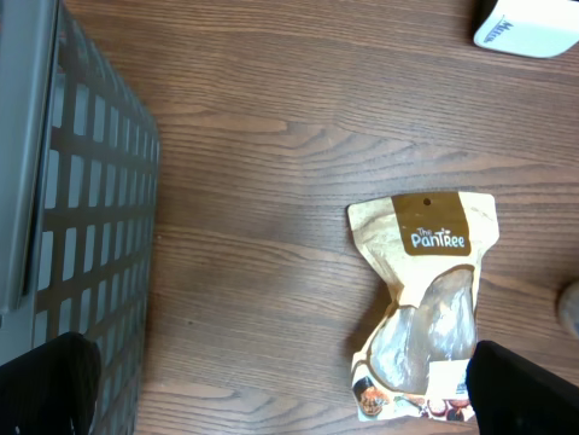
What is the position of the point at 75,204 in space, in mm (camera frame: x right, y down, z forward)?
(-108, -6, 195)

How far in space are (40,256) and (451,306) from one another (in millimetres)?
350

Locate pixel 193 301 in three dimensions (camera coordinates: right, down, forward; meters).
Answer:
(-0.102, 0.089, 0.414)

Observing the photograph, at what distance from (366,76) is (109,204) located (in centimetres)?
28.8

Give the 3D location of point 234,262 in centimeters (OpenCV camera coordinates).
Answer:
(-5.8, 4.8, 41.3)

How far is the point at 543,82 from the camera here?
0.407 meters

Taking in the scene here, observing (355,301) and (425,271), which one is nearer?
(425,271)

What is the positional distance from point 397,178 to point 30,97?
33.9 cm

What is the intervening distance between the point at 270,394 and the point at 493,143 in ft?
1.157

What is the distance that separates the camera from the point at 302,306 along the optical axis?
0.414 metres

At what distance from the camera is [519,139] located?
16.09 inches

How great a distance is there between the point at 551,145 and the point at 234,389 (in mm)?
420

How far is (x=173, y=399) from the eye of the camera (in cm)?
41.7

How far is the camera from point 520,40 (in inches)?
14.80

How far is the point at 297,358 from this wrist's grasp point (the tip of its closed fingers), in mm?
340

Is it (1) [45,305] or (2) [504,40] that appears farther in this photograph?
(2) [504,40]

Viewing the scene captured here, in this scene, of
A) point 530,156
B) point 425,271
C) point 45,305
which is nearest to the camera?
point 45,305

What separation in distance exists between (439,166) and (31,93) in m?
0.367

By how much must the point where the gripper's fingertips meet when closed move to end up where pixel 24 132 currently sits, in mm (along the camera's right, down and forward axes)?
(-95, -66, 47)

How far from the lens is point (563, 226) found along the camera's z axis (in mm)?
410

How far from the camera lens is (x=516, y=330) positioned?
1.356 feet

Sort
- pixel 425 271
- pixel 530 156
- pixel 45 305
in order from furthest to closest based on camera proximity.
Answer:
1. pixel 530 156
2. pixel 425 271
3. pixel 45 305

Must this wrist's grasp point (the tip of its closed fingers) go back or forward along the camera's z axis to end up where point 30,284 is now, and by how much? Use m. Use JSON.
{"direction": "forward", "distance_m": 0.056}

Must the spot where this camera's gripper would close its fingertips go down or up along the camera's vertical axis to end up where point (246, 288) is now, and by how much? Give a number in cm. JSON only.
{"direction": "down", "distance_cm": 4.0}

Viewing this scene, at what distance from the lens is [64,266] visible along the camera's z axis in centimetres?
18.4

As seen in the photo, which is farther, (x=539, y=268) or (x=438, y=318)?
(x=539, y=268)

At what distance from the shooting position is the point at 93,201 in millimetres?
219
